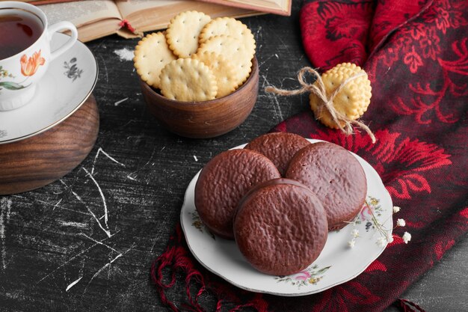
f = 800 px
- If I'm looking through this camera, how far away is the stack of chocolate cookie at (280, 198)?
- 24.2 inches
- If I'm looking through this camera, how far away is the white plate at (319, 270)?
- 25.0 inches
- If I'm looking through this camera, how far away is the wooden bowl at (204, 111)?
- 28.3 inches
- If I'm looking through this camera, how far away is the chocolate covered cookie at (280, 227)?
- 24.3 inches
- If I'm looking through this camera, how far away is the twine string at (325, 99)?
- 30.0 inches
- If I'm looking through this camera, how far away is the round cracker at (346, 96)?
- 30.0 inches
